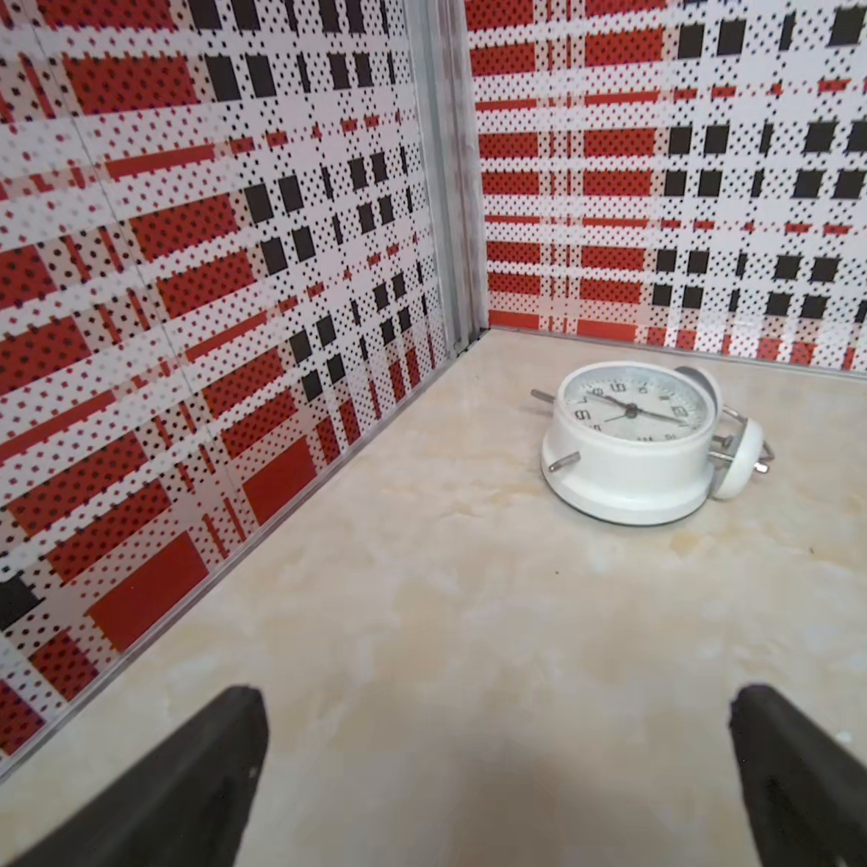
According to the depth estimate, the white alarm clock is 31cm from the camera.
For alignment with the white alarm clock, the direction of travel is right.
